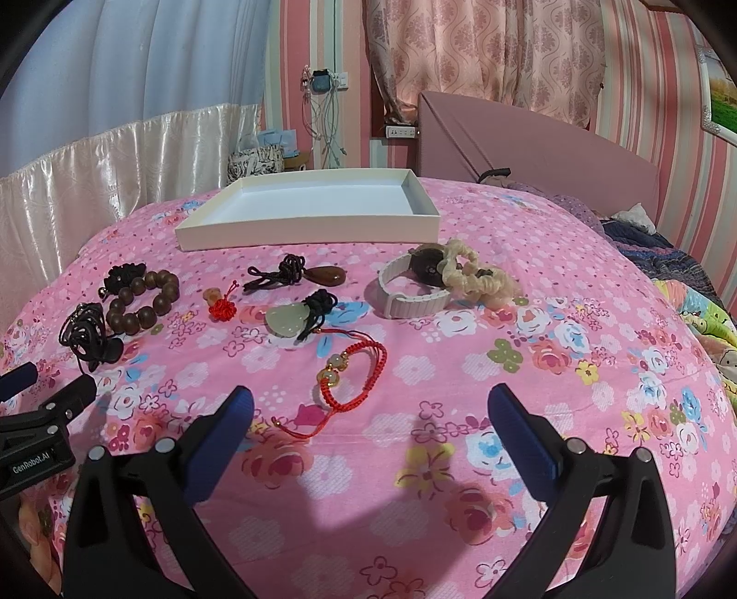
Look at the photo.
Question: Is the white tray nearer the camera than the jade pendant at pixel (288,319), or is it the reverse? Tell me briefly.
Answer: The jade pendant, it seems.

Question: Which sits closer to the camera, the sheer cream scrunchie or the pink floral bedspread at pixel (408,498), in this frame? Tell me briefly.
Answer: Should be the pink floral bedspread.

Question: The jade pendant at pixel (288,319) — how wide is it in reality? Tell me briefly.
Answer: Maybe 0.032 metres.

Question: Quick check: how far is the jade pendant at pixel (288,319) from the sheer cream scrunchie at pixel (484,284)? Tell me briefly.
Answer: 0.159 metres

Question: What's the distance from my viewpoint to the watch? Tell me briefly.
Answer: Around 0.246 metres.

